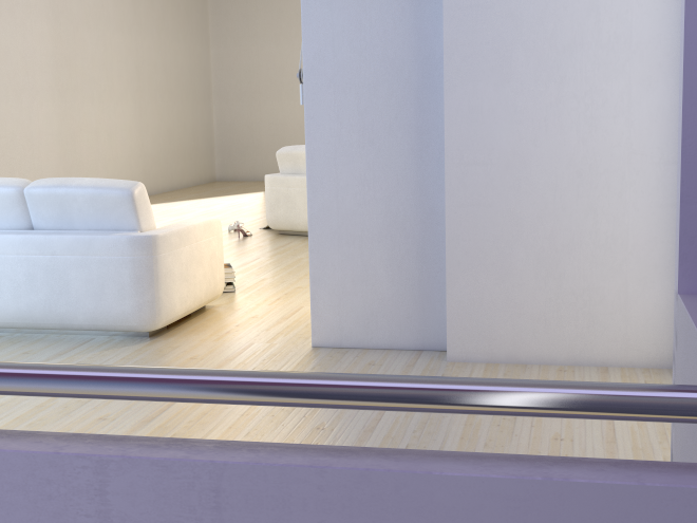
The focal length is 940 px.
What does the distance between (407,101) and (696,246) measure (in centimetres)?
256

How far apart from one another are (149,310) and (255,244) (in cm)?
348

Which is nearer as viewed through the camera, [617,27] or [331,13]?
[617,27]

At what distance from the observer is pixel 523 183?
4.25 m

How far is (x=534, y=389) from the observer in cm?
112

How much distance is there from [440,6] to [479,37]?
0.32 m

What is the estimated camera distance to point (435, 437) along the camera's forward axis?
347 cm

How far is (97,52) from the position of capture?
12009 millimetres

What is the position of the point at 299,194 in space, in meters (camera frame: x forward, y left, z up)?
(8.79, 0.46, 0.62)

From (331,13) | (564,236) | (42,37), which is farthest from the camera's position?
(42,37)

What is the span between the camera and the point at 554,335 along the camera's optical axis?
14.2 ft

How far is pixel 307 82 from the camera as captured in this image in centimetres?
461

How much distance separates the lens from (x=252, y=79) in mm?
15465

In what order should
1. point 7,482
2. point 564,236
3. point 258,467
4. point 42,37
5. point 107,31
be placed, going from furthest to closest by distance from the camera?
1. point 107,31
2. point 42,37
3. point 564,236
4. point 7,482
5. point 258,467

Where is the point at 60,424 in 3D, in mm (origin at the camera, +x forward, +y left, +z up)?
(3785, 1126, -637)

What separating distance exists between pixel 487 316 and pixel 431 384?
10.8 ft

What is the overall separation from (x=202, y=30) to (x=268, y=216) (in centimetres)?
716

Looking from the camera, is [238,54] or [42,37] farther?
[238,54]

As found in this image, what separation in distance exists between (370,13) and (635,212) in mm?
1572

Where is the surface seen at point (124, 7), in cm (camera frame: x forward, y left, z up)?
(1266, 299, 338)

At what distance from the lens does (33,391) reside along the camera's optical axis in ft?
4.19

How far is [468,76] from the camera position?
4226 millimetres

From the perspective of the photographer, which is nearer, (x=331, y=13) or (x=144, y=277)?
(x=331, y=13)
